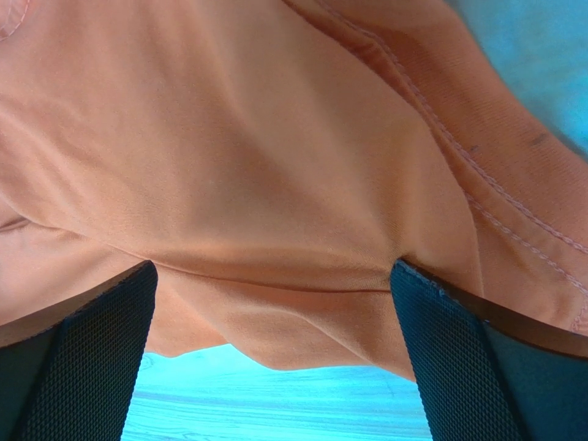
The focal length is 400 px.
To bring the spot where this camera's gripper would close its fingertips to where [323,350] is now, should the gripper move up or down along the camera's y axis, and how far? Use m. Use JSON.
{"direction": "down", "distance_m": 0.042}

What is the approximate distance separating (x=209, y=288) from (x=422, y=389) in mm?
96

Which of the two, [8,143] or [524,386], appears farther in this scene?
[8,143]

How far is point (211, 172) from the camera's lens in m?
0.15

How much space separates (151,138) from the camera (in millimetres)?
149

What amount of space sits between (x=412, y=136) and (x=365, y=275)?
56 millimetres

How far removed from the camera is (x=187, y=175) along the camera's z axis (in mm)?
150

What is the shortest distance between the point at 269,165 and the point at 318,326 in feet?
0.23

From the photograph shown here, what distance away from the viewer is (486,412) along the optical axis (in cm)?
8.5

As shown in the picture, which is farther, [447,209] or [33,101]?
[33,101]

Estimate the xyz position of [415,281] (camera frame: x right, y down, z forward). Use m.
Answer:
(0.039, 0.019, 0.128)

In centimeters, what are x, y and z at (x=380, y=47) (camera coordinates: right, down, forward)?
(2.4, -4.8, 11.1)

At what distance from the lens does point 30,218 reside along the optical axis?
7.83 inches

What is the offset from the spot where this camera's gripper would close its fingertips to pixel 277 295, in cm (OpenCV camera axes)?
(-0.1, 1.5, 1.7)

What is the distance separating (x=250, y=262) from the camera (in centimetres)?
16.4

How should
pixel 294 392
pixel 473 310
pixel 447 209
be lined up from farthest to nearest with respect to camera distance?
pixel 294 392, pixel 447 209, pixel 473 310

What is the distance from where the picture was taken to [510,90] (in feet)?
0.35

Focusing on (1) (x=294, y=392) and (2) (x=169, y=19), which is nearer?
(2) (x=169, y=19)

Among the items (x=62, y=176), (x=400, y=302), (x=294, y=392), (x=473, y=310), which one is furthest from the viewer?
(x=294, y=392)

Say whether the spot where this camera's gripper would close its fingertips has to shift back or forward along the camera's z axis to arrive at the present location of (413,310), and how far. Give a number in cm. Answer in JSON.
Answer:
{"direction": "back", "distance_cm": 2.0}

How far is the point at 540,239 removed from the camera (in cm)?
12.5

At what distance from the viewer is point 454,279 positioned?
12.8 cm

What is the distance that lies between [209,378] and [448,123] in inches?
8.14

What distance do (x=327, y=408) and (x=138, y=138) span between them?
17.3cm

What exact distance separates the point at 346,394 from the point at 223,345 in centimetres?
7.1

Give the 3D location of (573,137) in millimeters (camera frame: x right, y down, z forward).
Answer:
(76, -23, 109)

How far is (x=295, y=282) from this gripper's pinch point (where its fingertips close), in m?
0.02
